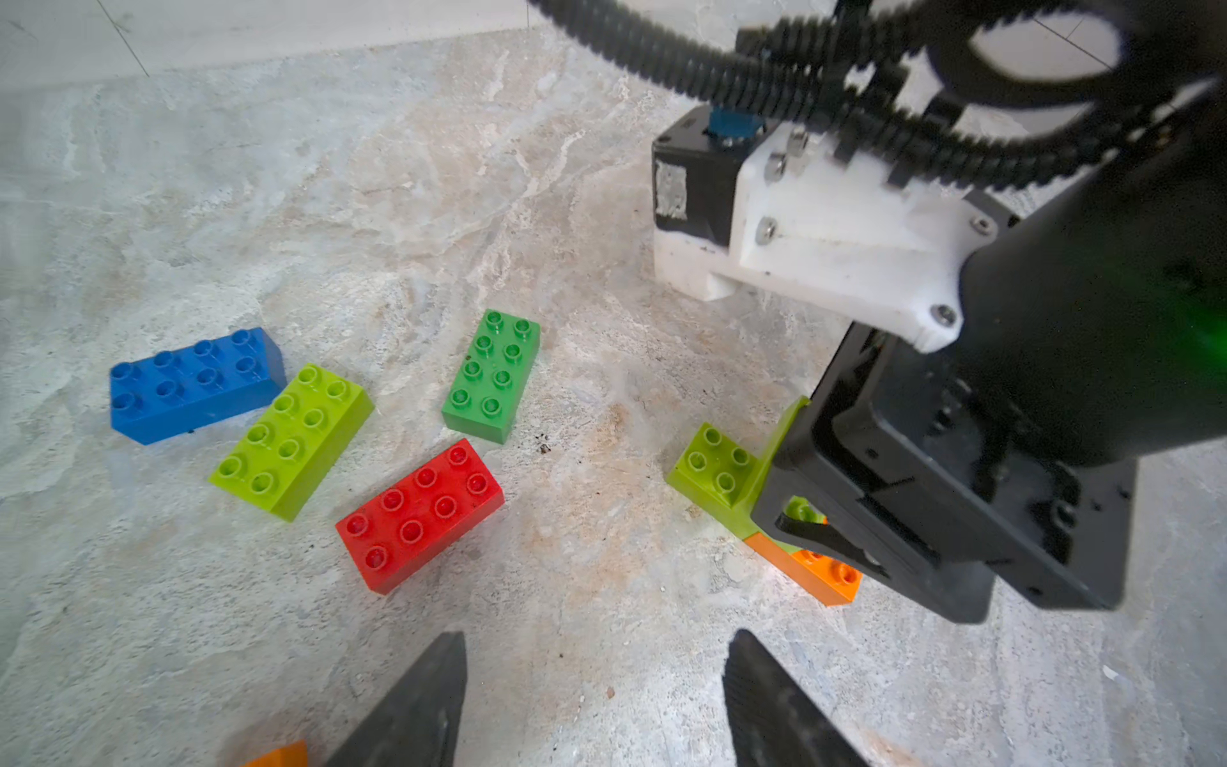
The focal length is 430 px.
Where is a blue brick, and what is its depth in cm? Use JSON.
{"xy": [181, 390], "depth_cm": 19.4}
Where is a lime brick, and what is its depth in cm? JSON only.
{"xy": [275, 467], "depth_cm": 18.4}
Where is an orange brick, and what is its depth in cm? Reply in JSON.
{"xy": [824, 576], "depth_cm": 18.8}
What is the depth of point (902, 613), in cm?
20.3
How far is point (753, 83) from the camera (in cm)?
9.5
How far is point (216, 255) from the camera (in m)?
0.254
